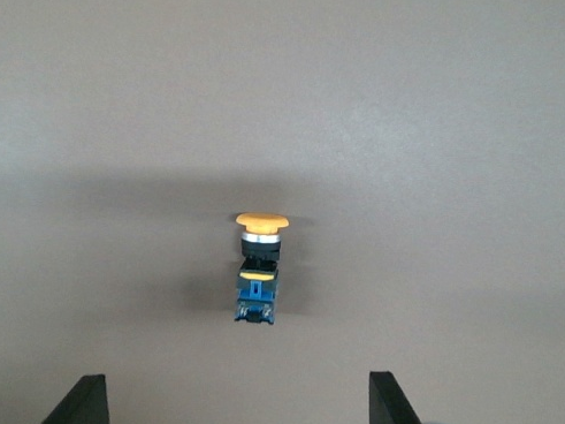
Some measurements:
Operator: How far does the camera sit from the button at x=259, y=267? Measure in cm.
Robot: I'd estimate 32.7 cm.
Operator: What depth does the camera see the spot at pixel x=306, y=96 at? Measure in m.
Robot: About 0.336 m.
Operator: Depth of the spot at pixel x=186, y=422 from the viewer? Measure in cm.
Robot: Around 36.9 cm.
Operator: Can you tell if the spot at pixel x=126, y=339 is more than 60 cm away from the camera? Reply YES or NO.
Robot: NO
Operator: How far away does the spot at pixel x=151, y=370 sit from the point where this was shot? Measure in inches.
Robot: Depth: 14.3 in.
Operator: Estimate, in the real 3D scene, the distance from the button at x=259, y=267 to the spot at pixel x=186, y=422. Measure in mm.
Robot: Just about 156 mm.
